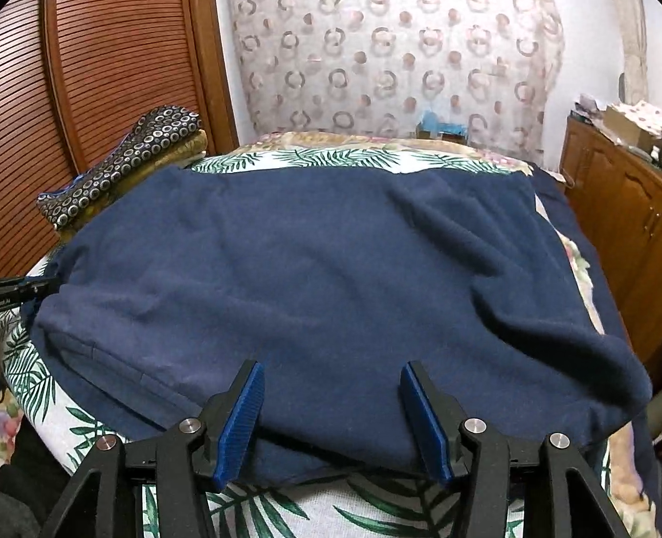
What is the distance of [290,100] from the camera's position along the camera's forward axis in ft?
6.49

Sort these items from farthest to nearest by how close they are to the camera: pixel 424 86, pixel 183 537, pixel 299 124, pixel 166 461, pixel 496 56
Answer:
1. pixel 299 124
2. pixel 424 86
3. pixel 496 56
4. pixel 166 461
5. pixel 183 537

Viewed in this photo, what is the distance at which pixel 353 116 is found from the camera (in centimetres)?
192.0

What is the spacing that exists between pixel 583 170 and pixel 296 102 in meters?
1.90

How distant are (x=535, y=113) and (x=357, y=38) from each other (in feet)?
3.90

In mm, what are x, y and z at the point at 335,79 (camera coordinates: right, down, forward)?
(25, -1266, 1789)

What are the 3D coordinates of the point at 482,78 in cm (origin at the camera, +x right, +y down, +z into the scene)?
(90.5, -117.9, 145.5)

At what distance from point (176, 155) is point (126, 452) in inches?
20.74

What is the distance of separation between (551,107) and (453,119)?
675mm

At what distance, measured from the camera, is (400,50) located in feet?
5.04

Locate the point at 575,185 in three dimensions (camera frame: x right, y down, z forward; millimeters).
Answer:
(1443, -535, 1369)

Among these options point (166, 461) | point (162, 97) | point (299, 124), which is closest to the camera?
point (166, 461)

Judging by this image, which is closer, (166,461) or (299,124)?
(166,461)

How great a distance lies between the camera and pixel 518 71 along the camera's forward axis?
4.302 ft

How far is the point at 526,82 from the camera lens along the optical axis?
1.33 metres

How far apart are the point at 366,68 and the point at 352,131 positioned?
0.47 meters

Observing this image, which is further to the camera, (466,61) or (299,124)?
(299,124)

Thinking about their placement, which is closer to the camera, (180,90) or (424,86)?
(180,90)

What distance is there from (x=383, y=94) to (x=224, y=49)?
47.34 inches

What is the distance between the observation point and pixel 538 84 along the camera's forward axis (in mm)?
1301

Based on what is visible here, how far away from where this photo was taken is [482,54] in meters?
1.36

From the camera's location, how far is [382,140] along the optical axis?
1442 mm

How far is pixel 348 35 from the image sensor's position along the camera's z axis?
1563mm
